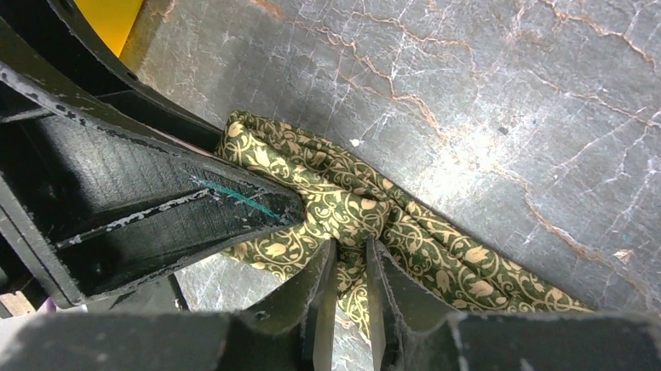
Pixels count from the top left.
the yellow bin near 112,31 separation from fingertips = 24 centimeters
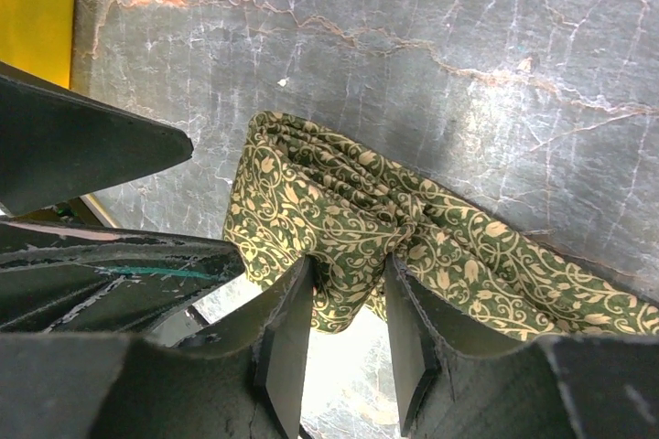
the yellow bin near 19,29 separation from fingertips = 27 centimeters
